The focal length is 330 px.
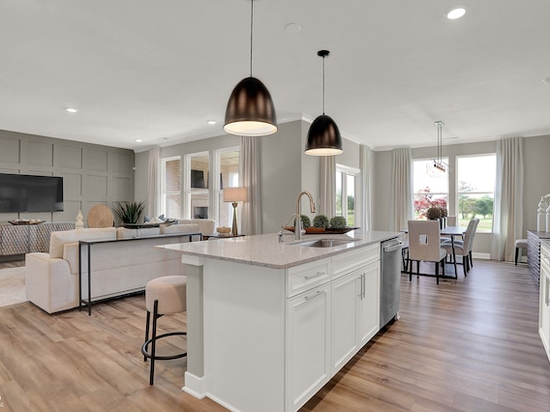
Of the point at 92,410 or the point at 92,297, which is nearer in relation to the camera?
the point at 92,410

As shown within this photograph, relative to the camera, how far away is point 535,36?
2877 mm

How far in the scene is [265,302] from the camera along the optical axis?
5.85 feet

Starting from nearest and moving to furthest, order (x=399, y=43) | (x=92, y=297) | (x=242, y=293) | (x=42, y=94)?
(x=242, y=293) → (x=399, y=43) → (x=92, y=297) → (x=42, y=94)

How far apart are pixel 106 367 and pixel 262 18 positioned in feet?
9.61

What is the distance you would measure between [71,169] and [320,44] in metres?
6.98

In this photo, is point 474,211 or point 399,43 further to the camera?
point 474,211

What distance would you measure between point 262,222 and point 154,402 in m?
4.21

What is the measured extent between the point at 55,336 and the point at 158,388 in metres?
1.48

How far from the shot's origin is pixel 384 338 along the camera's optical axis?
9.73ft

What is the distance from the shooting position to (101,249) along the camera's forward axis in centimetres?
388

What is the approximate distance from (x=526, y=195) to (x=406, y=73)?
16.2 feet

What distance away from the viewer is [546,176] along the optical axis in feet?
21.4

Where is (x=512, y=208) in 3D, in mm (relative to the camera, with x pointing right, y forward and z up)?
(4942, 6806, -51)

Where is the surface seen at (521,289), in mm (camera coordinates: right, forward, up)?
(3392, 4503, -1153)

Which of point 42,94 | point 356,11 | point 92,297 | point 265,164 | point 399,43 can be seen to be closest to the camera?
point 356,11

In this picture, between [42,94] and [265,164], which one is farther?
[265,164]

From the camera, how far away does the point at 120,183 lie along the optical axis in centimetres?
877

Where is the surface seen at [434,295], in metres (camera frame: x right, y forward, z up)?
(2.08, 4.29, -1.17)

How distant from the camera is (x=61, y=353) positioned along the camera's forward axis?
2.69 metres

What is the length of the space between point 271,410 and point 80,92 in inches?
181

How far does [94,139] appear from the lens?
776cm

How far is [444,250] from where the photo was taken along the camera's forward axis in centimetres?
519
